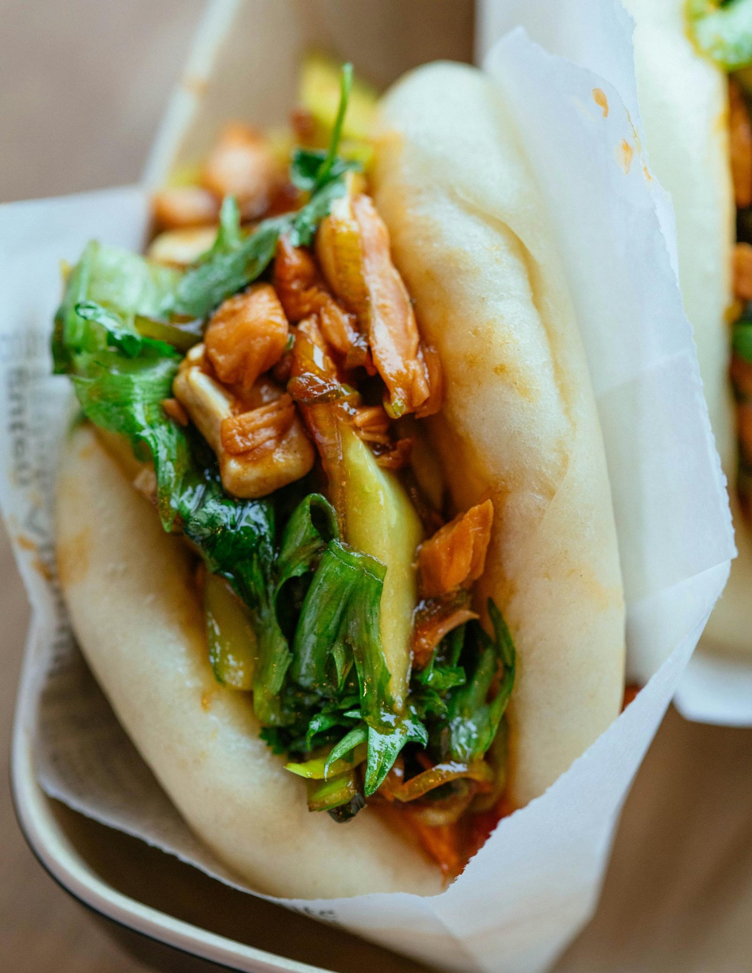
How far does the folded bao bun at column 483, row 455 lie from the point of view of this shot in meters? 0.170 meters
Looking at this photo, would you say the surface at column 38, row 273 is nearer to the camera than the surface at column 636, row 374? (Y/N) N
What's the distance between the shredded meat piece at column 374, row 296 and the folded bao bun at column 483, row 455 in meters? 0.027 meters
